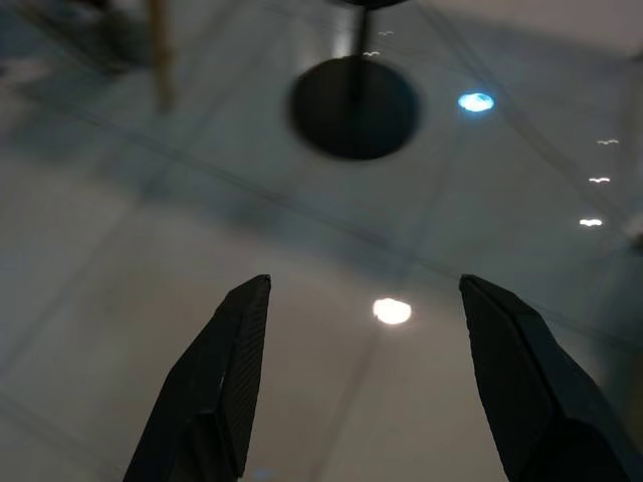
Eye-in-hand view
deeper object, the spot at (384, 341) vs the spot at (369, 187) = the spot at (369, 187)
the spot at (621, 151) distance from lens = 0.93 m
closer to viewer the spot at (39, 281) vs the spot at (49, 162) = the spot at (39, 281)
the spot at (41, 175) depth from viewpoint = 0.90 m
Distance (the spot at (49, 162), the spot at (351, 255)) = 0.71 m
the spot at (351, 255) depth (from camera) = 0.83 m
